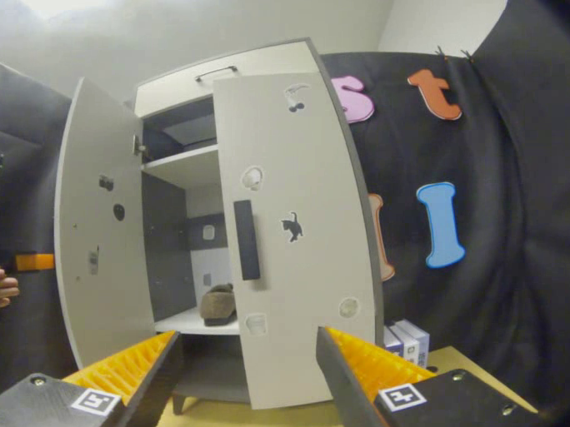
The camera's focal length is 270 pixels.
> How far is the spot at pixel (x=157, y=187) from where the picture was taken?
Roughly 0.685 metres from the viewpoint.
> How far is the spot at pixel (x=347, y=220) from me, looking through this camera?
It's roughly 0.509 metres from the lens.
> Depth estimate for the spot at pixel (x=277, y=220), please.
Its depth is about 0.522 metres.
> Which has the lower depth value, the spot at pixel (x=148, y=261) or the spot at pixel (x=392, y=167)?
The spot at pixel (x=148, y=261) is closer to the camera.
